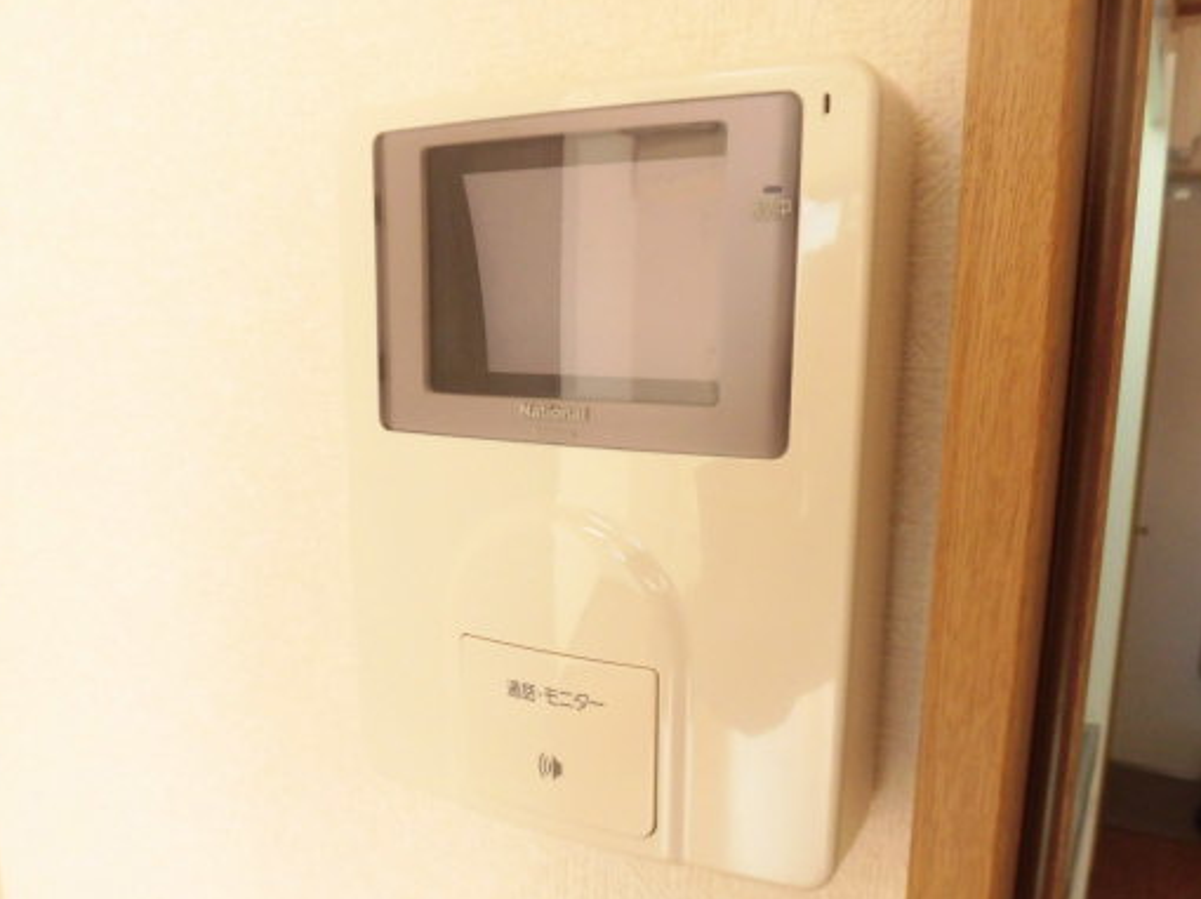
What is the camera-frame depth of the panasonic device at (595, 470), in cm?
30.3
